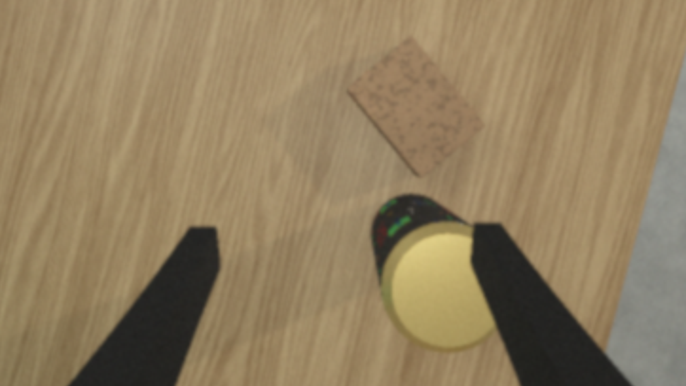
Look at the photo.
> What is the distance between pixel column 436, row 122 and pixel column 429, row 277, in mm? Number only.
126
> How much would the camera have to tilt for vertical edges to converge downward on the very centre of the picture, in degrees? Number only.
5
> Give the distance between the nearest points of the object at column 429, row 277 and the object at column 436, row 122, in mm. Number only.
11
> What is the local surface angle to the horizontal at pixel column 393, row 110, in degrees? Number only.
0
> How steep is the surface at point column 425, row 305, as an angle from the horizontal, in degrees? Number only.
0
